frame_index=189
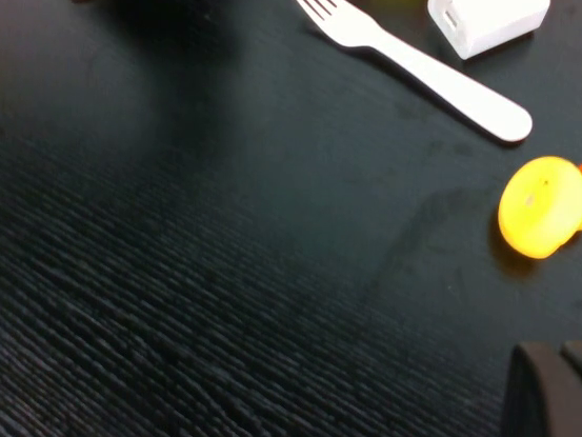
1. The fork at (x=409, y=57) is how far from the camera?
It's 371 mm away.
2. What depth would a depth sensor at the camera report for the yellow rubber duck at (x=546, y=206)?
300 mm.
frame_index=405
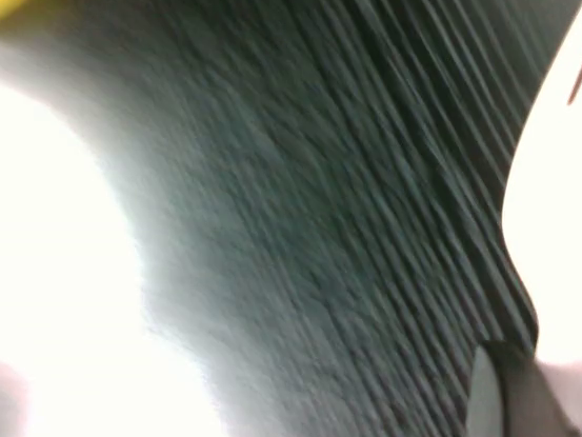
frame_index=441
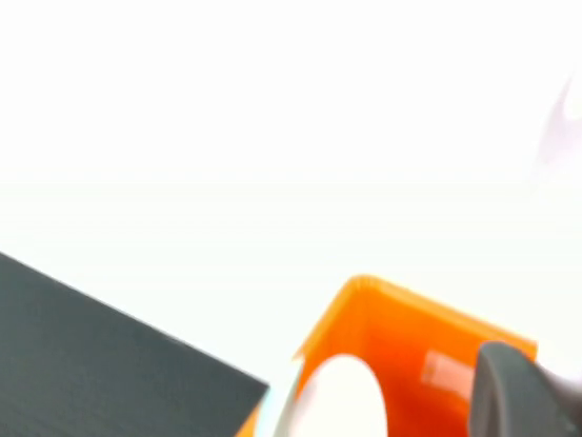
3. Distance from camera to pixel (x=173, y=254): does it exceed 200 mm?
Yes.
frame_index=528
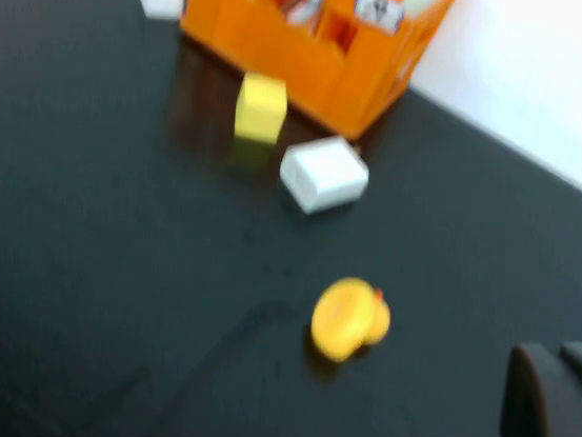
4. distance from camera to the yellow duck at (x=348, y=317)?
Estimated at 390 mm.
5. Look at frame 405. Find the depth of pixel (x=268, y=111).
Estimated at 223 mm.
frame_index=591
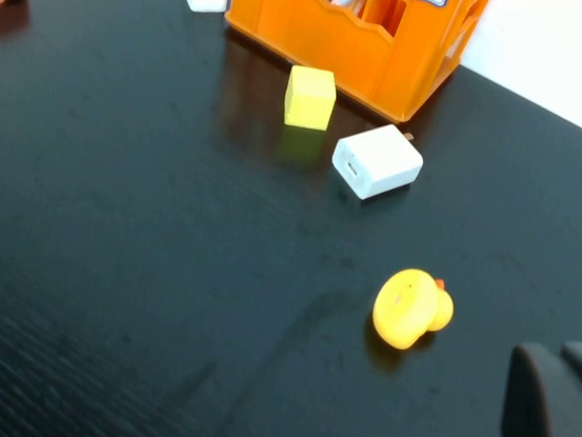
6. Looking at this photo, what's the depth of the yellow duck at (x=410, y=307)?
It's about 383 mm away.
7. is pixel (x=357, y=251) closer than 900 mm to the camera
Yes.
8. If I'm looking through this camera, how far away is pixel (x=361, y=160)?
Estimated at 467 mm.
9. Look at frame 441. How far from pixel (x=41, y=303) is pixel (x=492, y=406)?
My estimate is 343 mm.
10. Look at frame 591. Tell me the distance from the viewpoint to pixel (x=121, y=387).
Maybe 352 mm.
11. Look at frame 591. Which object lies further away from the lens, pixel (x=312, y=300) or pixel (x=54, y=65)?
It's pixel (x=54, y=65).
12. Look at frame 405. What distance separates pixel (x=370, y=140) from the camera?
It's about 216 mm away.
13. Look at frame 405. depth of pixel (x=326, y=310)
228 mm from the camera.
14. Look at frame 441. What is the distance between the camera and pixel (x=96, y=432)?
The depth is 331 mm.
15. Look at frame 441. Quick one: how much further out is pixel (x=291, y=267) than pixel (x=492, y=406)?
My estimate is 236 mm.
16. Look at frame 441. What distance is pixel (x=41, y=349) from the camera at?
It's 367 mm away.
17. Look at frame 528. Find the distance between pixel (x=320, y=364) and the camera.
Looks like 401 mm.
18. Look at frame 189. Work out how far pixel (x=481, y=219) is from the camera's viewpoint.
About 334 mm.
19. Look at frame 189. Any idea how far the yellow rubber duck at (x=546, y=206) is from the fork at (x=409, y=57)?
roughly 124 mm
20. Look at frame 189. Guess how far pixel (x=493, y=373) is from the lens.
Pixel (x=493, y=373) sits about 303 mm away.
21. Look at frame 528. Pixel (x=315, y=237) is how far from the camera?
Approximately 466 mm.
